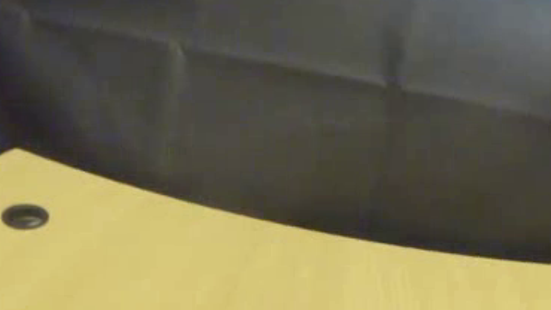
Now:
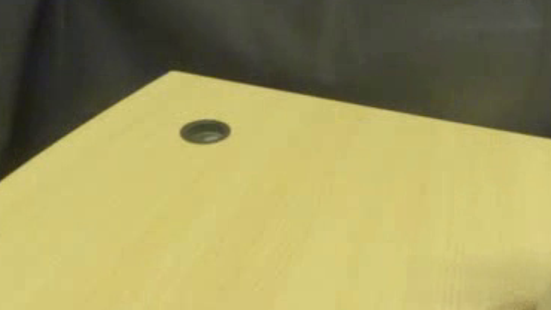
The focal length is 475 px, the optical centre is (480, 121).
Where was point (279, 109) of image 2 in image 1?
[106, 200]
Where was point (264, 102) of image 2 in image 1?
[94, 191]
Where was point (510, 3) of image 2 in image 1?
[351, 94]
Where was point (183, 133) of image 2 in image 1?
[5, 216]
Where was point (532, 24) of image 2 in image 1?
[375, 117]
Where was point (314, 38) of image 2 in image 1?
[156, 124]
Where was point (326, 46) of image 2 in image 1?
[167, 134]
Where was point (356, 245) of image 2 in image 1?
out of view
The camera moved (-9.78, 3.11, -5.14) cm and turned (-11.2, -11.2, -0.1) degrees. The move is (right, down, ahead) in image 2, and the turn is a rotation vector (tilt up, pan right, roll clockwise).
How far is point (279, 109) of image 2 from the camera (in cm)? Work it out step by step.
In image 1: (106, 200)
Lens distortion: too large to triangulate
Depth ≈ 52.9 cm
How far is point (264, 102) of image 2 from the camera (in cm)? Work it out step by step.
In image 1: (94, 191)
Lens distortion: too large to triangulate
Depth ≈ 53.6 cm
